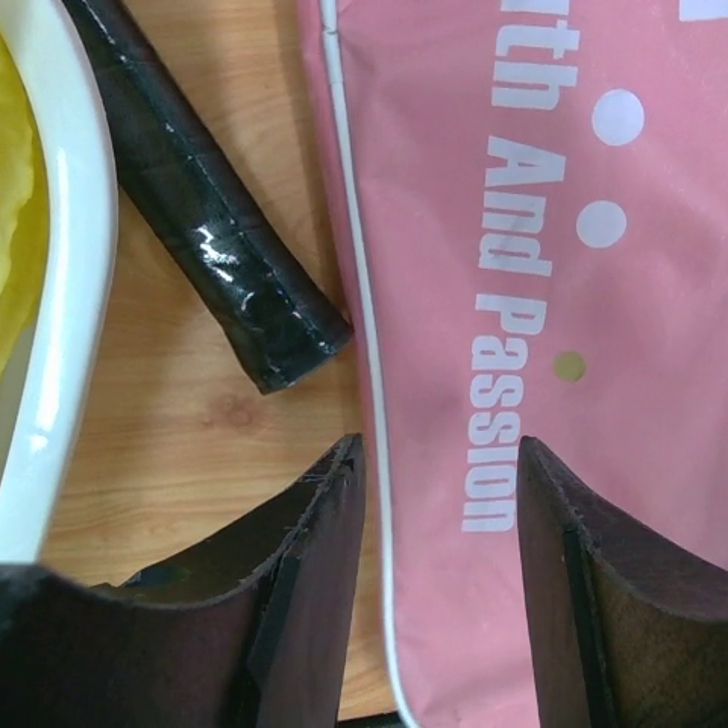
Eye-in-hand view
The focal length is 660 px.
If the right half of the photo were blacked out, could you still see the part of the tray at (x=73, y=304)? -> Yes
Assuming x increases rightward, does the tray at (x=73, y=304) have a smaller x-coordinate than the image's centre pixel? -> Yes
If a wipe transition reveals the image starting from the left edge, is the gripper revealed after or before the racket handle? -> After
